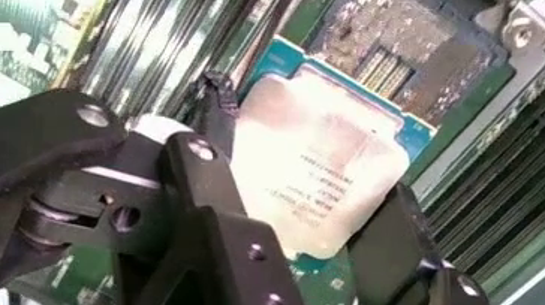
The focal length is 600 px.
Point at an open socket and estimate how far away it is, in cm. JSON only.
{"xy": [412, 23], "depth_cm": 16.9}
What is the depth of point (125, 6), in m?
0.17
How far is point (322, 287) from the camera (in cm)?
22.9
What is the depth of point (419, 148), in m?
0.15
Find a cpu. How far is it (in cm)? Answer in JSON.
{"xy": [324, 171], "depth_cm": 15.0}
